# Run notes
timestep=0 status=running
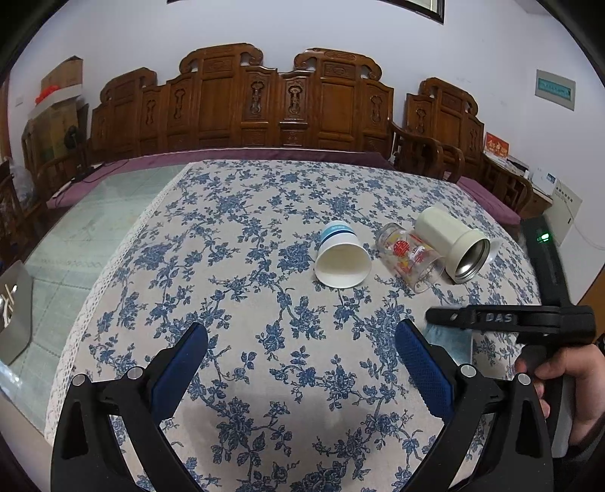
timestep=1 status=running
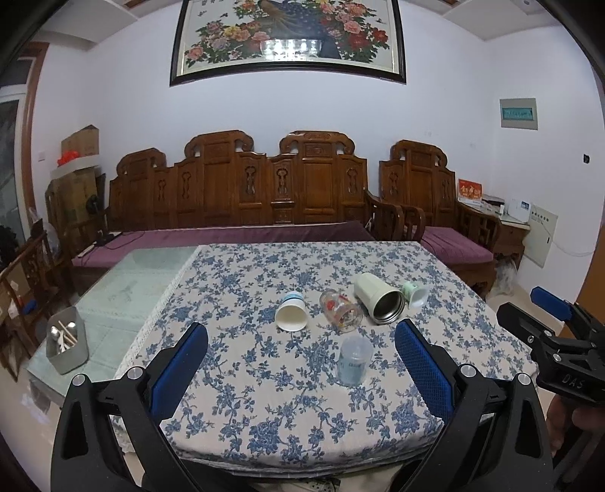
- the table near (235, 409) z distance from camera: 32 cm
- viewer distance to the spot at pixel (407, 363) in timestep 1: 10 cm
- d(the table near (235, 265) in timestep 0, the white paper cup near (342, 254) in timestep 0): 15 cm
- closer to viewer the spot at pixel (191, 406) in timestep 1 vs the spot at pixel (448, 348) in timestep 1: the spot at pixel (191, 406) in timestep 1
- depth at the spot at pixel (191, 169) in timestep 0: 60 cm
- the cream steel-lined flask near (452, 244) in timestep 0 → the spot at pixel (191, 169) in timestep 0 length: 68 cm
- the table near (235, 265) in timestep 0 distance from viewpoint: 32 cm
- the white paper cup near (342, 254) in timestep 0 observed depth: 28 cm
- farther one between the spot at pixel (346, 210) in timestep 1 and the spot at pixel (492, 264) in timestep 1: the spot at pixel (346, 210) in timestep 1
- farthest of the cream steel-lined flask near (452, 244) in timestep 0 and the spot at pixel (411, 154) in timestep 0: the spot at pixel (411, 154) in timestep 0
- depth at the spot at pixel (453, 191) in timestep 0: 68 cm
